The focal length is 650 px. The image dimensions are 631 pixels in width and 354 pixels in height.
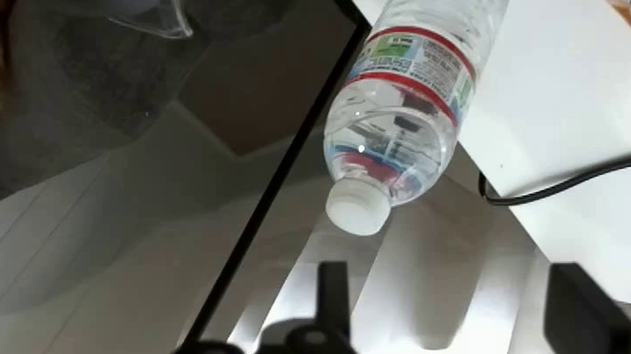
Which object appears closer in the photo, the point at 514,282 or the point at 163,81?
the point at 514,282

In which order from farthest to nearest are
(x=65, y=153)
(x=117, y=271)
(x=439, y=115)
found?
(x=117, y=271)
(x=65, y=153)
(x=439, y=115)

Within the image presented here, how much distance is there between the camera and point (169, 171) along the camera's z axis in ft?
6.396

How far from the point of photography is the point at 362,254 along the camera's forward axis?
89.5 cm

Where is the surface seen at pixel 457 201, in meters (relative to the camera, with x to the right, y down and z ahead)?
(0.189, 0.033, 0.858)

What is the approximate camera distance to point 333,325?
128 millimetres

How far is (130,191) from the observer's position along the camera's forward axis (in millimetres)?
1856

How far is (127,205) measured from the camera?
183.5 cm

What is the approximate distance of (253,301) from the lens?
1017mm

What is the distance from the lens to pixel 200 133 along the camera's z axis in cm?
204.8

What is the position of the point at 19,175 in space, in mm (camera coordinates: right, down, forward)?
(-525, -1, 1165)

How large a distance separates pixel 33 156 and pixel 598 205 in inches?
35.27

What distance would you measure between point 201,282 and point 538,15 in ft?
4.691

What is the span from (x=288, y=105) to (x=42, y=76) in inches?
36.68

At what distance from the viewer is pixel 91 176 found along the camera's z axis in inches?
70.38

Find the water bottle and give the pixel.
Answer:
(415, 74)

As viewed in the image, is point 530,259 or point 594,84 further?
point 530,259

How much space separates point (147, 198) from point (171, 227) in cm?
11.1
